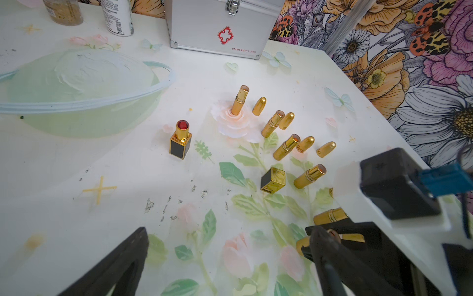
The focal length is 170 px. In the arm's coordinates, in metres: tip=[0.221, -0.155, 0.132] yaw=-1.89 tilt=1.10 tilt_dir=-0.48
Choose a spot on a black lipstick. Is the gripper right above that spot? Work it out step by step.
Black lipstick: pixel (180, 139)
Spot straight below the gripper: (198, 251)
Error right in the picture ≈ -0.043 m
Error up in the picture ≈ 0.121 m
Picture right, in the arm's axes = (cos(yaw), sin(yaw)) = (cos(-1.89), sin(-1.89)) = (-0.314, -0.949)
Picture up, in the arm's axes = (-sin(yaw), cos(yaw)) = (0.949, -0.314)
Move = error right × picture right + error up × picture up = -0.043 × (-0.314, -0.949) + 0.121 × (0.949, -0.314) = (0.128, 0.003) m
Goal = tip + move = (0.221, -0.155) + (0.128, 0.003) = (0.349, -0.152) m
Distance to move = √(0.128² + 0.003²) = 0.128 m
Lined up (within 0.02 m)? 0.128 ≥ 0.02, so no
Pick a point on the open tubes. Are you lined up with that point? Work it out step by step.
Open tubes: pixel (286, 147)
Spot straight below the gripper: (198, 251)
Error right in the picture ≈ 0.133 m
Error up in the picture ≈ 0.146 m
Picture right, in the arm's axes = (cos(yaw), sin(yaw)) = (cos(-1.89), sin(-1.89)) = (-0.314, -0.949)
Picture up, in the arm's axes = (-sin(yaw), cos(yaw)) = (0.949, -0.314)
Move = error right × picture right + error up × picture up = 0.133 × (-0.314, -0.949) + 0.146 × (0.949, -0.314) = (0.097, -0.172) m
Goal = tip + move = (0.221, -0.155) + (0.097, -0.172) = (0.318, -0.327) m
Distance to move = √(0.097² + (-0.172)²) = 0.197 m
Lined up (within 0.02 m)? 0.197 ≥ 0.02, so no
